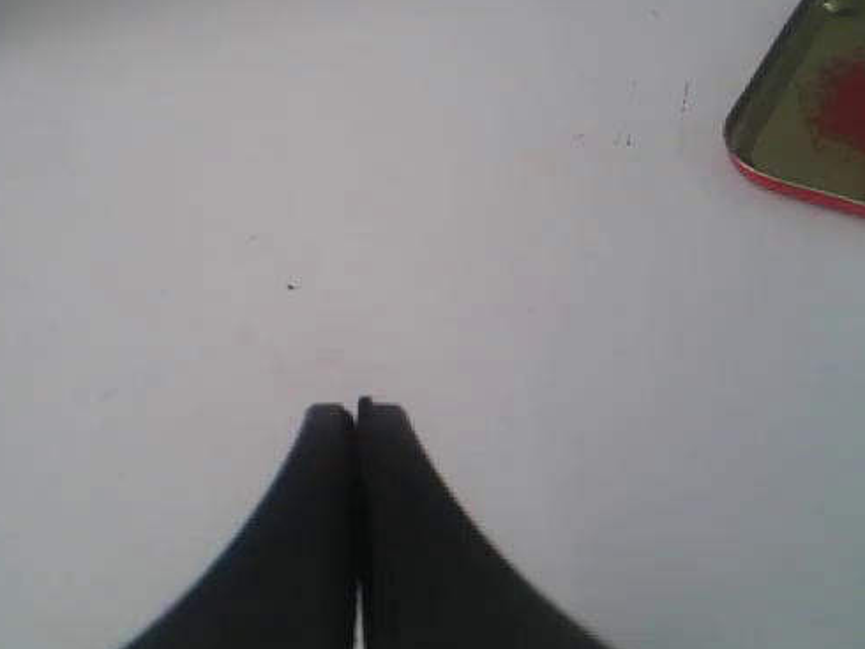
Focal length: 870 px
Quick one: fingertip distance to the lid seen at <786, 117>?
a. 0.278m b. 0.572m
a
